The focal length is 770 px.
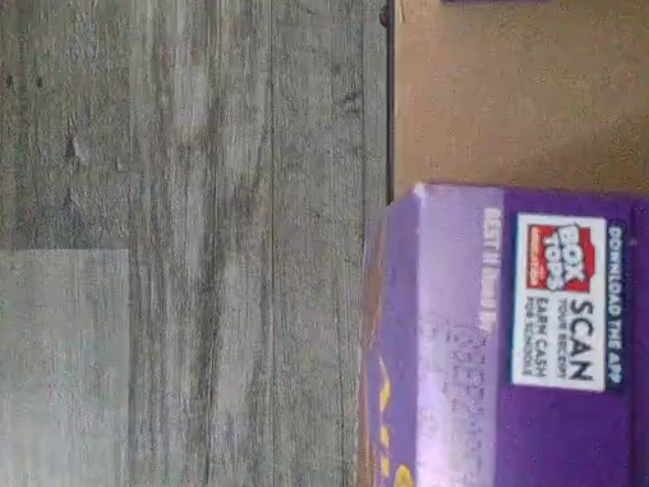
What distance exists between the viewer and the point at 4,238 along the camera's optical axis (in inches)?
16.04

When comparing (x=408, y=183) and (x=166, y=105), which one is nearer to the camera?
(x=408, y=183)

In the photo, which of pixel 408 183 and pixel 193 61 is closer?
pixel 408 183

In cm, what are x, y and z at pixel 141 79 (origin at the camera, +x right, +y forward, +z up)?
(-9.6, 40.3, 8.6)

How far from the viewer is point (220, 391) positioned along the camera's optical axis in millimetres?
397

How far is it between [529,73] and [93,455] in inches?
11.20

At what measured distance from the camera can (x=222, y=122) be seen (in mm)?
400

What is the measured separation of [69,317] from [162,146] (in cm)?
10.2

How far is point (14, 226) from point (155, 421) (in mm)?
127

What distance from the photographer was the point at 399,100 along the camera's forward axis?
324mm

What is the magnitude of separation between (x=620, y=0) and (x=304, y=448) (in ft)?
0.828

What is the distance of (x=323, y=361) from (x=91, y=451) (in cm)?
13.0

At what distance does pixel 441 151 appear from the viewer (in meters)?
0.321

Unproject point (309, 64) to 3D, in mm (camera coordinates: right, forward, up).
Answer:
(-8, 397, 92)

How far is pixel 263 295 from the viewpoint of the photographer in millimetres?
397

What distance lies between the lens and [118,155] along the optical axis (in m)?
0.403

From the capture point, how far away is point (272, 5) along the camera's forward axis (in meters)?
0.399

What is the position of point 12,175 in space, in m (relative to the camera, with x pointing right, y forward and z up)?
(-0.166, 0.408, 0.036)

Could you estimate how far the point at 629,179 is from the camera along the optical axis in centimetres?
31.4

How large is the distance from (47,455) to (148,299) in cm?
9.7
